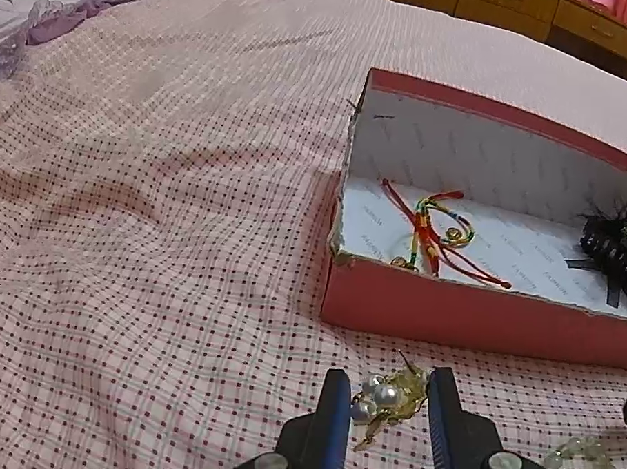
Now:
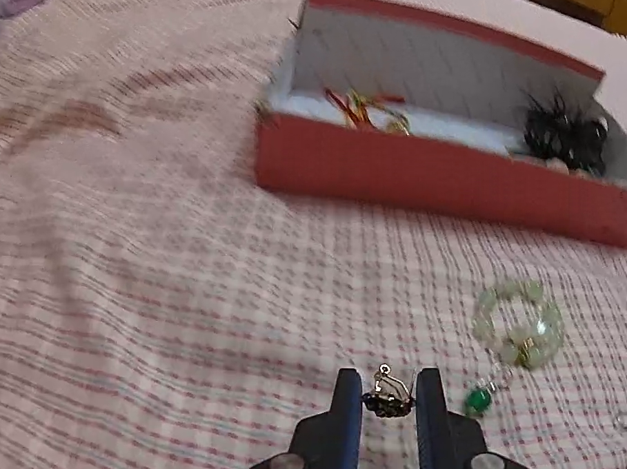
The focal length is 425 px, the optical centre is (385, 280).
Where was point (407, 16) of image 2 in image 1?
[476, 109]
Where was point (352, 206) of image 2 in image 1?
[421, 351]
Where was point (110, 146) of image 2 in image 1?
[151, 242]
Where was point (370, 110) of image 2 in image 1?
[433, 213]
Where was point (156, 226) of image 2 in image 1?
[217, 377]
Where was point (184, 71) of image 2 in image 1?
[230, 150]
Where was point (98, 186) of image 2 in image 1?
[142, 306]
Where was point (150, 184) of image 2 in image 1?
[202, 313]
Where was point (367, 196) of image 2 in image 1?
[437, 340]
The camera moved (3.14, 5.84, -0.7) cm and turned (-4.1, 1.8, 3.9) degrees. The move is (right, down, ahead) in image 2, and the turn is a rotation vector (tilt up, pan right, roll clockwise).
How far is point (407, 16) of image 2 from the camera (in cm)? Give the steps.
Same point in image 1: (476, 109)
Lens distortion: too large to triangulate
Depth: about 28.9 cm
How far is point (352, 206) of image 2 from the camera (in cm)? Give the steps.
Same point in image 1: (421, 351)
Lens distortion: small
Corrected for the turn = (421, 351) rotated by (4.1, -1.8, -3.9) degrees = (411, 318)
Parallax in y = 318 - 206 = 112 px
Pixels from centre = 318 - 280 = 38 px
Depth = (focal length * move down - pixels from centre * move ahead) / parallax = (425 * 5.84 - 38 * (-0.7)) / 112 = (2482 - (-26.6)) / 112 = 2508.6 / 112 = 22.4 cm
